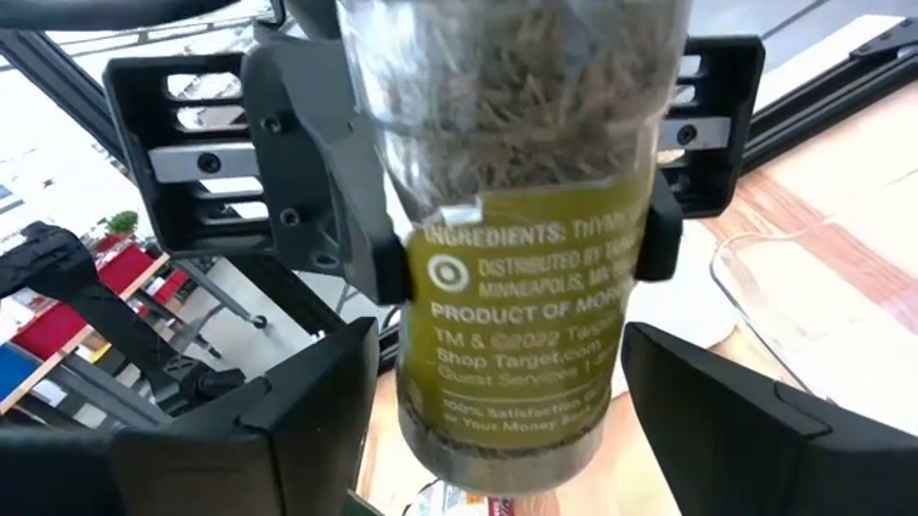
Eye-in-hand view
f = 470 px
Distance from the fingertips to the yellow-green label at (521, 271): 5.1 centimetres.
